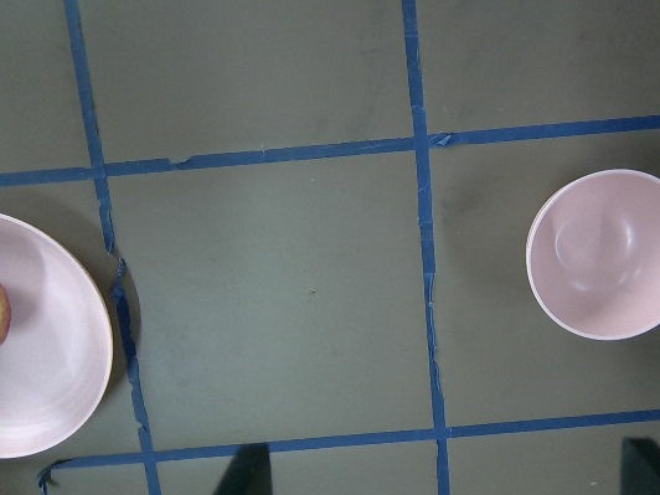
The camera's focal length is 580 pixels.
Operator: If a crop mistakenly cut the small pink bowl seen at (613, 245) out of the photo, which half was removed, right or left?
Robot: Right
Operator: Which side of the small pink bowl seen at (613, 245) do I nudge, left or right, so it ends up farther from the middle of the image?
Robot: Left
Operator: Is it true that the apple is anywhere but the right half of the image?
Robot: Yes
